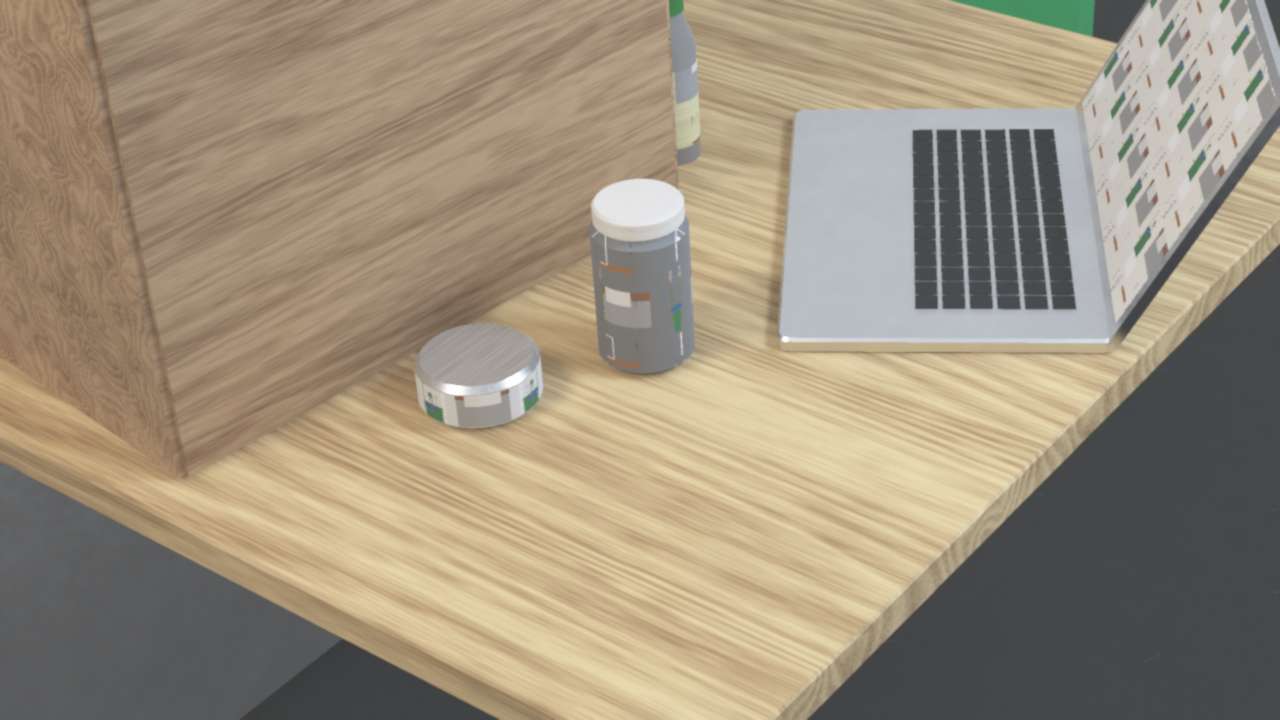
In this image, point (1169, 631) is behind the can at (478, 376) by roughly 1.16 meters.
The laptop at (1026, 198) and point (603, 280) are 0.37 meters apart.
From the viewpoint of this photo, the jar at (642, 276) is 1.49 meters away.
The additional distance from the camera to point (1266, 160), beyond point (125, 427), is 0.24 meters.
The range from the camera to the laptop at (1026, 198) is 1.68 meters.
